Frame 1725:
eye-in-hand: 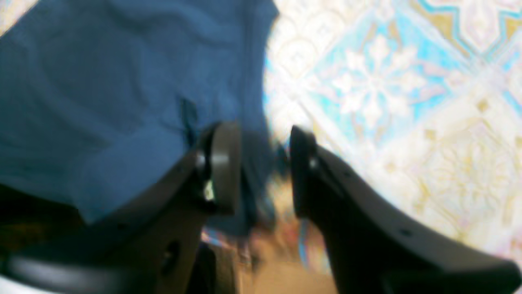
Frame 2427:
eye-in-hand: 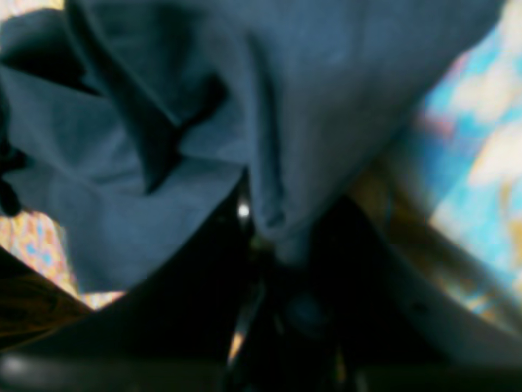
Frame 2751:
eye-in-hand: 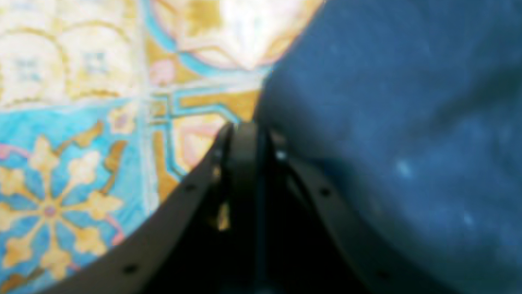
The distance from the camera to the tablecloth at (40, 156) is 5 inches.
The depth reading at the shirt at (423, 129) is 5 inches.
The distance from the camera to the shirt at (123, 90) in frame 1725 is 9 inches.
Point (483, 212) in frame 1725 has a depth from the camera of 6 inches.
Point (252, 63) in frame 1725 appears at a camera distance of 7 inches.
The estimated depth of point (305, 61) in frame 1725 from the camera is 7 inches.
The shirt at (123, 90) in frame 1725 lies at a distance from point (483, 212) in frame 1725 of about 12 inches.
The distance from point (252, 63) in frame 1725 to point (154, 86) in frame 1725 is 4 inches.
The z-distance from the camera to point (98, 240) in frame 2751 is 5 inches.
